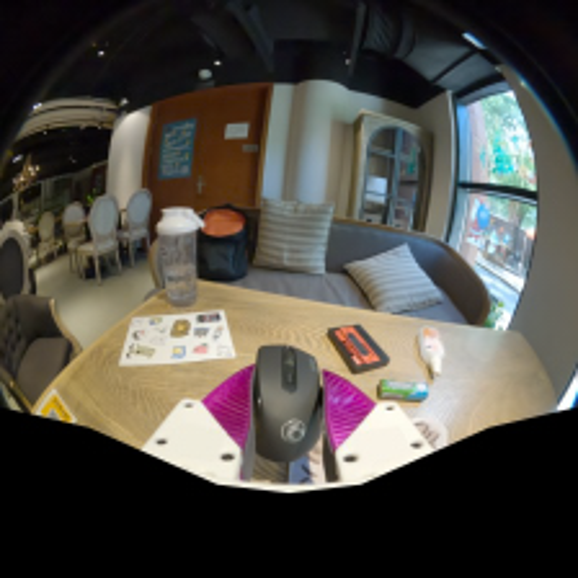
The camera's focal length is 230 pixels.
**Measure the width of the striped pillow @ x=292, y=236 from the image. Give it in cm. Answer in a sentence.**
Side to side, the width of the striped pillow @ x=292, y=236 is about 39.9 cm.

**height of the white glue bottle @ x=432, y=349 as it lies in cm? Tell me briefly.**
The white glue bottle @ x=432, y=349 rises 2.4 cm from the table.

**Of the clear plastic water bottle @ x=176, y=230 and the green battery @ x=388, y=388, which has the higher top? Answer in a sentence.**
Of the clear plastic water bottle @ x=176, y=230 and the green battery @ x=388, y=388, the clear plastic water bottle is taller.

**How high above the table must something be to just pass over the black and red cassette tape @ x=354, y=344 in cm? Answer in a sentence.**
The top of the black and red cassette tape @ x=354, y=344 is 1.7 cm above the table.

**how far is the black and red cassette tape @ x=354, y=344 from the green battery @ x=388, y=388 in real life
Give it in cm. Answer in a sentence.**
From the green battery @ x=388, y=388 to the black and red cassette tape @ x=354, y=344 it is 11.9 cm.

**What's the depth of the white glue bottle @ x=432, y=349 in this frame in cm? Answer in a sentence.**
Seen from the camera, the white glue bottle @ x=432, y=349 lies at a depth of 38.2 cm.

